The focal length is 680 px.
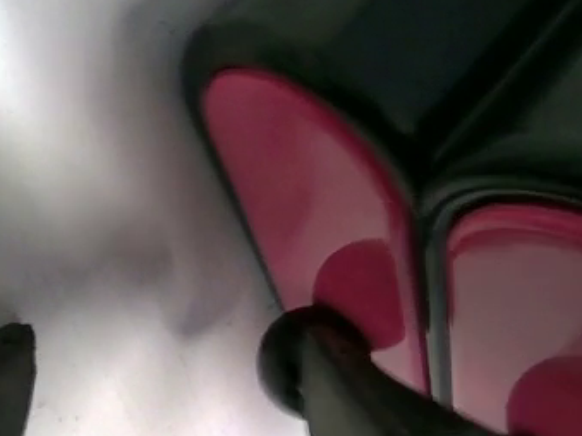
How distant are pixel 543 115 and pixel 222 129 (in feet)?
0.216

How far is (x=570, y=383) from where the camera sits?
10.8 cm

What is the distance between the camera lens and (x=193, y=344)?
7.89 inches

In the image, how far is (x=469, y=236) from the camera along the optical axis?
0.342ft

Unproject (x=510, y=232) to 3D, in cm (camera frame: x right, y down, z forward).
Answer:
(3.0, 0.2, 9.8)

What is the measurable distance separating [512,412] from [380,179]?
0.049 metres

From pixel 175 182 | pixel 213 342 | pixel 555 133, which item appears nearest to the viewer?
pixel 555 133

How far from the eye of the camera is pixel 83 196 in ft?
0.464

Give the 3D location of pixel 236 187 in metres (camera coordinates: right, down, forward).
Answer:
(-0.013, -0.007, 0.161)

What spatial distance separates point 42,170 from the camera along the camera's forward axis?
130 mm

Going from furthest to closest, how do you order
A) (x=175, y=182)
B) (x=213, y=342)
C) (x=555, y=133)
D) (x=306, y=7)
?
(x=213, y=342), (x=175, y=182), (x=306, y=7), (x=555, y=133)

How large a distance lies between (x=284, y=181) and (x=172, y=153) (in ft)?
0.111

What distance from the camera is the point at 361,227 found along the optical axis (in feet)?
0.414

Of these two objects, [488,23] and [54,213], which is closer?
[488,23]

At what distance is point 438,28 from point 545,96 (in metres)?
0.022

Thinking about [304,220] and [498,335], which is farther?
[304,220]

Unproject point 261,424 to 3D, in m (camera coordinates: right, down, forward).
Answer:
(-0.012, 0.082, 0.265)

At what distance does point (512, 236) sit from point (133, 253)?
3.68 inches

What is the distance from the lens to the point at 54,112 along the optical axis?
12.7 centimetres

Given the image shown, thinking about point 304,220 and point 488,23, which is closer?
point 488,23

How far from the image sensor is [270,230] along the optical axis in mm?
159

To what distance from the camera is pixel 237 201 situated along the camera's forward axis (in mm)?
170

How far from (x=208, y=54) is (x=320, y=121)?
0.029 metres
